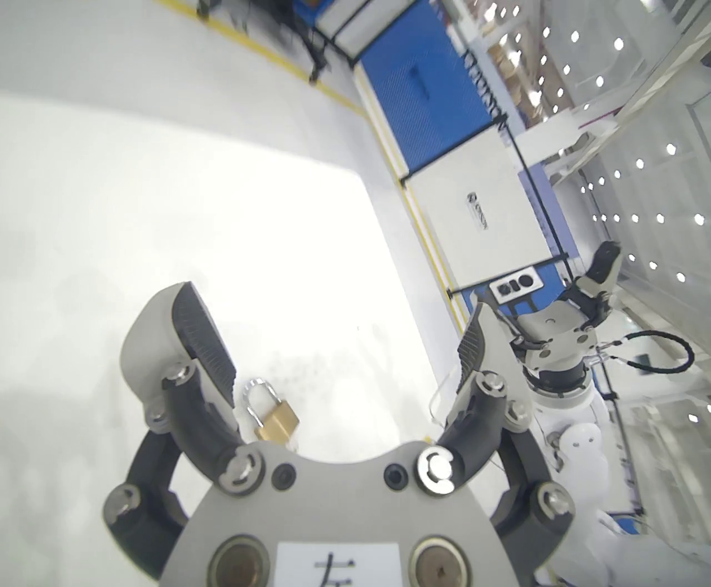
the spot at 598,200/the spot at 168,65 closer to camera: The spot at 168,65
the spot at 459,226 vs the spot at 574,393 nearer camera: The spot at 574,393
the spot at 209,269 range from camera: 28 cm
